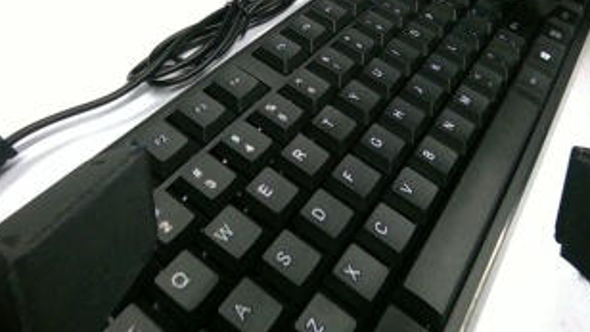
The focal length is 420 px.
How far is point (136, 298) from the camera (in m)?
0.115
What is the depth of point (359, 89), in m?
0.174
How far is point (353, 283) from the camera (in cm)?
12.4
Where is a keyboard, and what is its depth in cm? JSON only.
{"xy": [343, 150], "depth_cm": 15.8}
